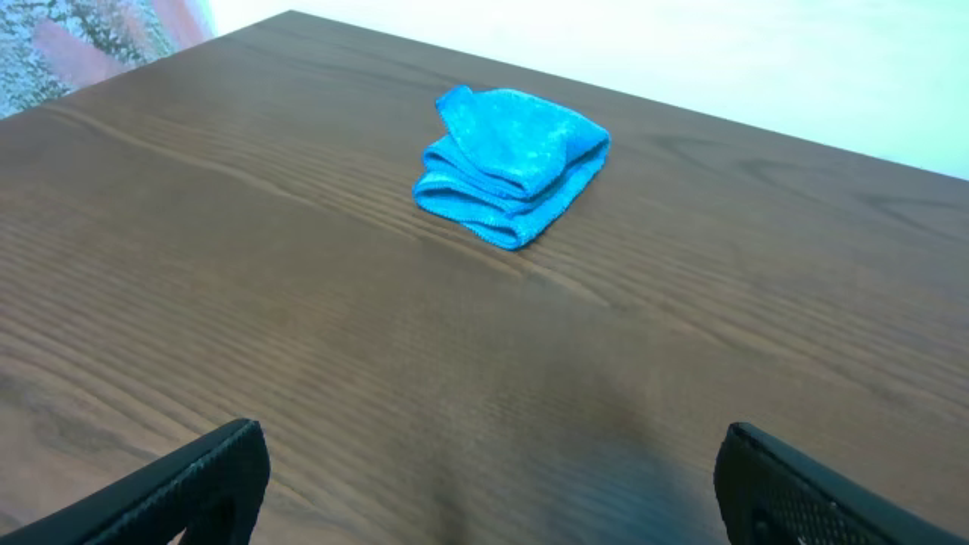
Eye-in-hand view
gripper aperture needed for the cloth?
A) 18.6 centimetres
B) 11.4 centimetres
B
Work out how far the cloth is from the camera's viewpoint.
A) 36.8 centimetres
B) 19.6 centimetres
A
